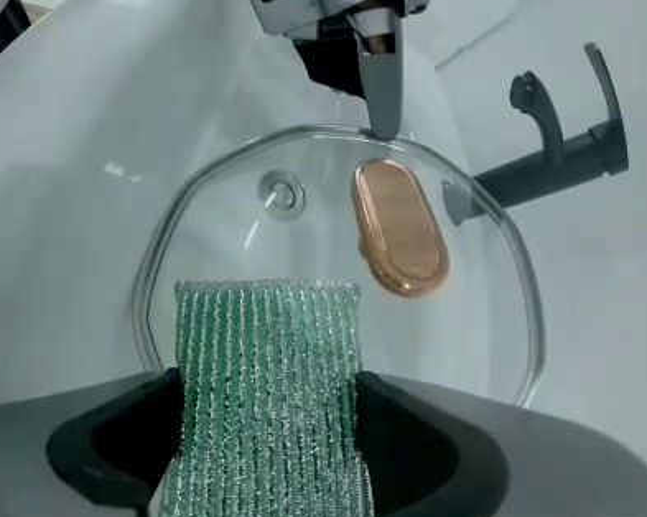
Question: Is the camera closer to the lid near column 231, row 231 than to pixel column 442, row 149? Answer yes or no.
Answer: yes

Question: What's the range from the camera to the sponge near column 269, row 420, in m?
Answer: 0.079 m

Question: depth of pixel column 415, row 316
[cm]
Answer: 24.0 cm

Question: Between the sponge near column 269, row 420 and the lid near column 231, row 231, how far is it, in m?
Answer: 0.190 m

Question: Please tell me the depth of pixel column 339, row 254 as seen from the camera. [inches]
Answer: 11.5 in

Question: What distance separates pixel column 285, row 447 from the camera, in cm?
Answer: 7.6 cm

